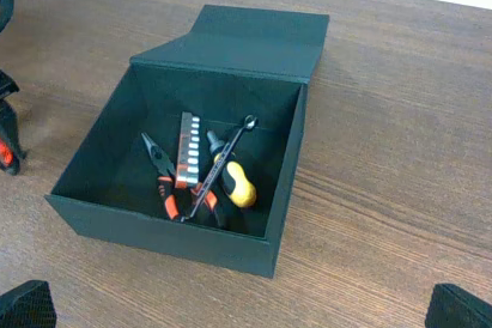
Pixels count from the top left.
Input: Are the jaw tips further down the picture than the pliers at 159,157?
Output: yes
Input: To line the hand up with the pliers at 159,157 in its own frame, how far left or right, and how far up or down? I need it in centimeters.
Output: 9.2 to the left, then 10.9 down
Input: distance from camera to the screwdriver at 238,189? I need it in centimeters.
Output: 38.4
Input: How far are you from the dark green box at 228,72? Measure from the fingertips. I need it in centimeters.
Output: 34.2
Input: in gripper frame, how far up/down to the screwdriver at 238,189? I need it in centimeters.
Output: 11.5 down
